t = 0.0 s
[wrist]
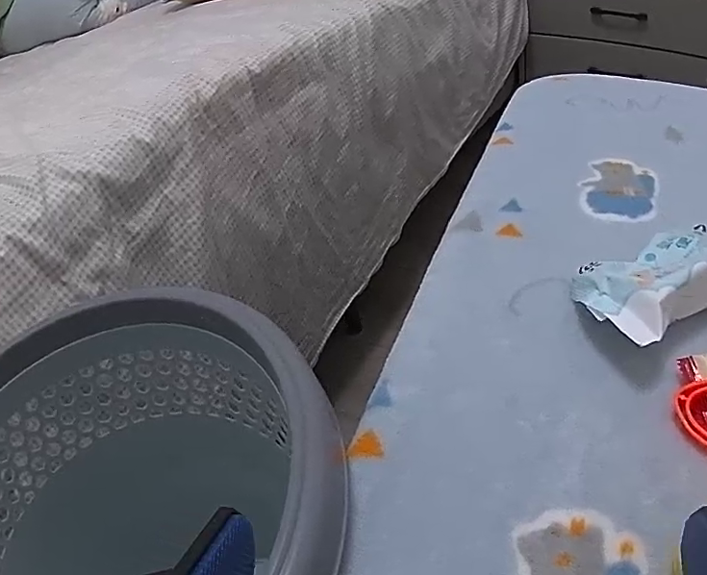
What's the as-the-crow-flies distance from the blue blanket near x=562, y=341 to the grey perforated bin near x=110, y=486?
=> 0.308 m
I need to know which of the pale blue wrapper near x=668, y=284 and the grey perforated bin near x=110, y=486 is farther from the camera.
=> The grey perforated bin
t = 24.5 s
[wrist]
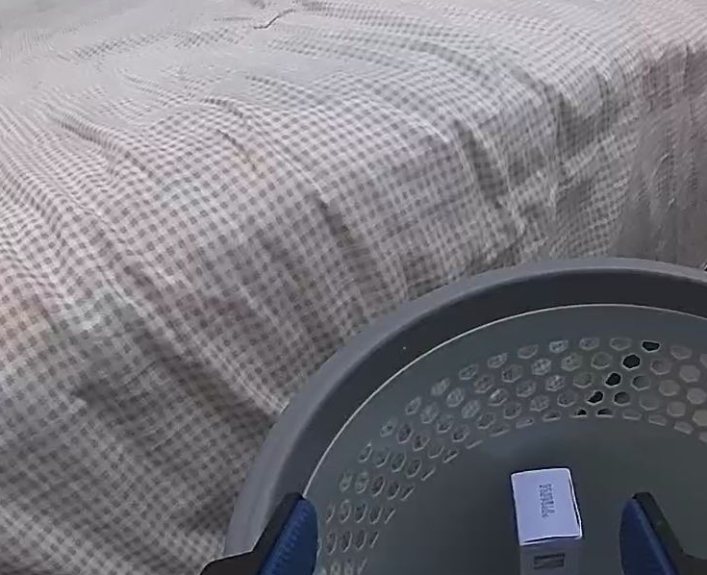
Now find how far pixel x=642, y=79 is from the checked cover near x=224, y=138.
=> 0.333 m
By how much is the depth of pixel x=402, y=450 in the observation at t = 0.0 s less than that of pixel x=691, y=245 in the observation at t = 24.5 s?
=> 0.391 m
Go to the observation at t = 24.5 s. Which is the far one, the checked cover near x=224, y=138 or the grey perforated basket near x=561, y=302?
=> The checked cover
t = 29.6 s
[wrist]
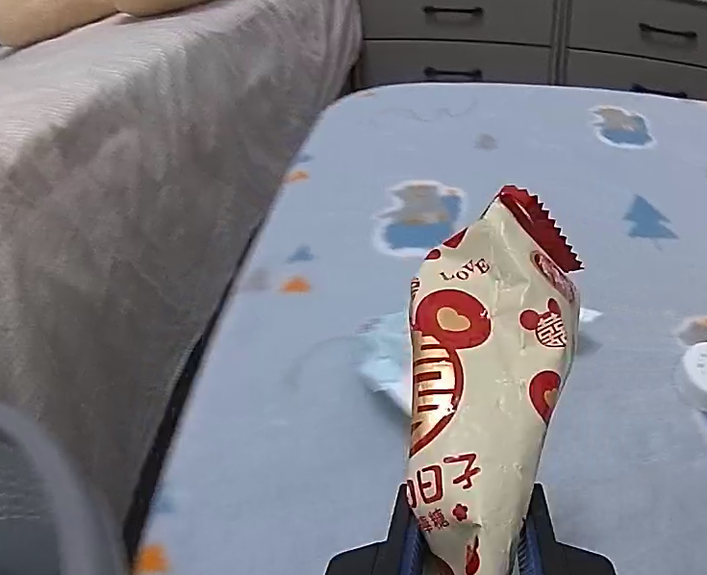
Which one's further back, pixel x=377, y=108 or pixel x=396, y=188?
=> Pixel x=377, y=108
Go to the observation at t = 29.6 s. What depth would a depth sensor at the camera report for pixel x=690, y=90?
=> 1.145 m
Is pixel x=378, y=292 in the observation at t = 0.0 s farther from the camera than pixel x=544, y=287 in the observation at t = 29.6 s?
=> Yes
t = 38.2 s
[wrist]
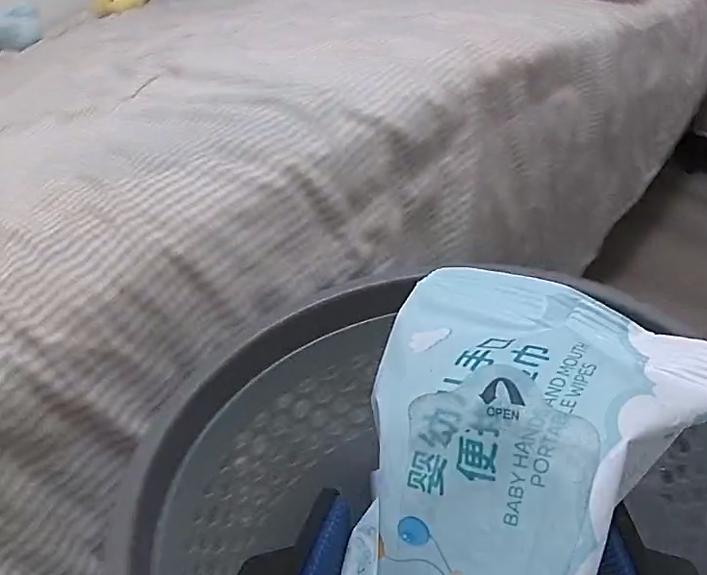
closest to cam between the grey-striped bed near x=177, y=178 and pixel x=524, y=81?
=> The grey-striped bed near x=177, y=178
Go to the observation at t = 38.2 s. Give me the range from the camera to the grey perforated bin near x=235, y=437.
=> 0.267 m
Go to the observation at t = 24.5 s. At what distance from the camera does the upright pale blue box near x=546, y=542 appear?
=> 0.254 m
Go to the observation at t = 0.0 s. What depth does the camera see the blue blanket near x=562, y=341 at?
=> 0.273 m
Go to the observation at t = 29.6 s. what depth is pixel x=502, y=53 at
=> 1.246 m
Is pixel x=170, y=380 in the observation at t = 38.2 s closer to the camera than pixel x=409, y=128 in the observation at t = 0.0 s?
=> Yes
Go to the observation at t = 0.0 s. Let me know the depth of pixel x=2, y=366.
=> 0.312 m
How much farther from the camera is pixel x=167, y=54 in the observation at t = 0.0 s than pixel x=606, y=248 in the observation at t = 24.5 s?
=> 0.210 m
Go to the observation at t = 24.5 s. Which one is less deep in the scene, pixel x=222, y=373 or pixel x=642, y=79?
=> Pixel x=222, y=373
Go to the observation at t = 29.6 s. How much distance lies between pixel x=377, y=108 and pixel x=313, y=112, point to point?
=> 0.596 m
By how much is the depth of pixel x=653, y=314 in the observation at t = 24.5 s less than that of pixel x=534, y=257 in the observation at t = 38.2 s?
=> 0.424 m
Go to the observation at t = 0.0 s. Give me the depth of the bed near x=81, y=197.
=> 0.446 m
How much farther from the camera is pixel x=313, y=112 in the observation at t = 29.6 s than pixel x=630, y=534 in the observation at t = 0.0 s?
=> 0.908 m
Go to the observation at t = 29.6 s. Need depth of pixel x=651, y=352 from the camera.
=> 0.264 m
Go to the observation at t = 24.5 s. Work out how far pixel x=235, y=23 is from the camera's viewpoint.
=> 0.484 m
